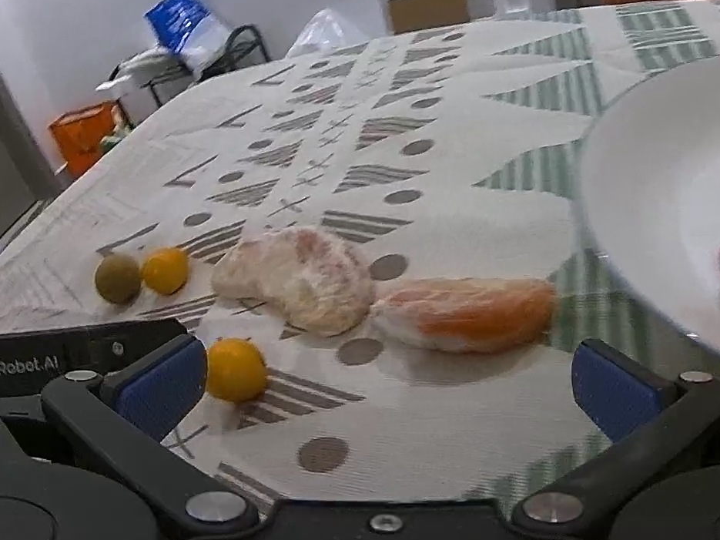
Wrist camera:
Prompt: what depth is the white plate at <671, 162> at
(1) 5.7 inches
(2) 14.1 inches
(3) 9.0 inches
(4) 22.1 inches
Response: 3

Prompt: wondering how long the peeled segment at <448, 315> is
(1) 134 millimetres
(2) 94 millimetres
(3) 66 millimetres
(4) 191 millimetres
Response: 3

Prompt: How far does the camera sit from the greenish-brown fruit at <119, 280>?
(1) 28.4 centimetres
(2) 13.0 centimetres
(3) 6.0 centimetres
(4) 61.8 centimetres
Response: 1

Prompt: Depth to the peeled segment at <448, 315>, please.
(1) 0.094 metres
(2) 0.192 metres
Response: 2

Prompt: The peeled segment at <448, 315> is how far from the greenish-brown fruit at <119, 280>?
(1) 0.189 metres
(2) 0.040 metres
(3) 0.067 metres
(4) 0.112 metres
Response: 1

